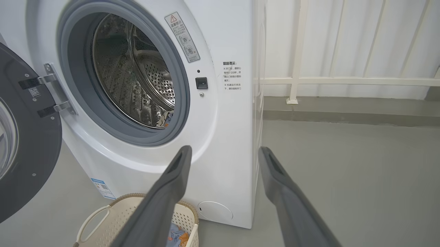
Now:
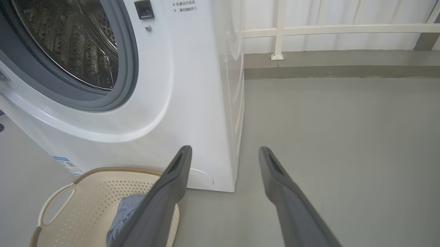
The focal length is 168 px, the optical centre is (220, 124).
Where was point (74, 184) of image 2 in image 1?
[110, 206]
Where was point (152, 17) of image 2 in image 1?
[206, 88]
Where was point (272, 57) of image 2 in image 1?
[287, 101]
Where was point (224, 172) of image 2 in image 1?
[244, 209]
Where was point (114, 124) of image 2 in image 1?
[155, 157]
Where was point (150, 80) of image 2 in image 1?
[194, 127]
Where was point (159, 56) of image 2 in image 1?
[205, 112]
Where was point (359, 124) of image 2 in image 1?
[373, 171]
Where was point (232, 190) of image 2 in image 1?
[249, 226]
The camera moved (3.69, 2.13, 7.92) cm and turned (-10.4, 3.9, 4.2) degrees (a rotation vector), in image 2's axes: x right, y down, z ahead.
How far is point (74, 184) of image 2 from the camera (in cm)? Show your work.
In image 1: (110, 206)
Lens distortion: too large to triangulate
Depth: about 41.8 cm
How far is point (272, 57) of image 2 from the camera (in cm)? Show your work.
In image 1: (287, 101)
Lens distortion: small
With the camera's turn undone = (287, 101) rotated by (10.4, -3.9, -4.2) degrees = (274, 65)
Parallax in y = 65 - 57 = 8 px, too small to triangulate
Depth: about 99.0 cm
